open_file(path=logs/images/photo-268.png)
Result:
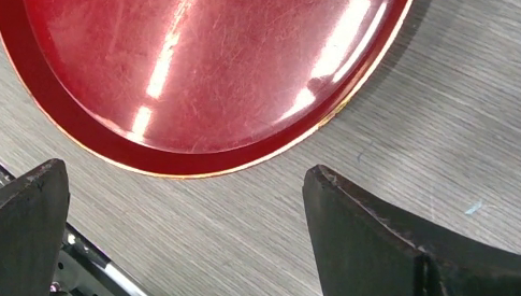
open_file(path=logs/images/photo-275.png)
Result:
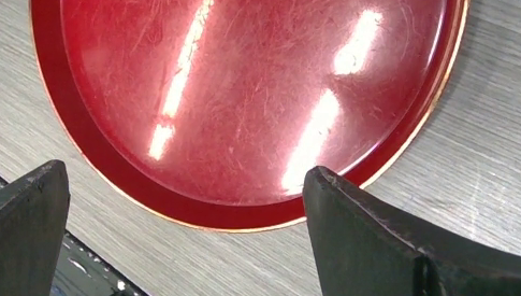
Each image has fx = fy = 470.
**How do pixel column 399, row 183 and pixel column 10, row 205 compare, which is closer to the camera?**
pixel column 10, row 205

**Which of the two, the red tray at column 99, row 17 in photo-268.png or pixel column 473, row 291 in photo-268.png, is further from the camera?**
the red tray at column 99, row 17 in photo-268.png

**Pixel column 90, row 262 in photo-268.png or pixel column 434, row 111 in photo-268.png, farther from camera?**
pixel column 90, row 262 in photo-268.png

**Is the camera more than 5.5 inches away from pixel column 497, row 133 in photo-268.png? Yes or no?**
yes

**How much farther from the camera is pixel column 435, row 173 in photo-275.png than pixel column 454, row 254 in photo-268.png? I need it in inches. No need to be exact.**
8 inches

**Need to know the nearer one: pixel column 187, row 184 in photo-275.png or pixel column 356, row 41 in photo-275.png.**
pixel column 356, row 41 in photo-275.png

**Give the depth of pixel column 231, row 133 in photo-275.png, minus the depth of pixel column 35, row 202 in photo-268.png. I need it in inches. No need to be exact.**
8 inches

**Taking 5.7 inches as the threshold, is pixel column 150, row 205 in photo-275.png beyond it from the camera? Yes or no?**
yes

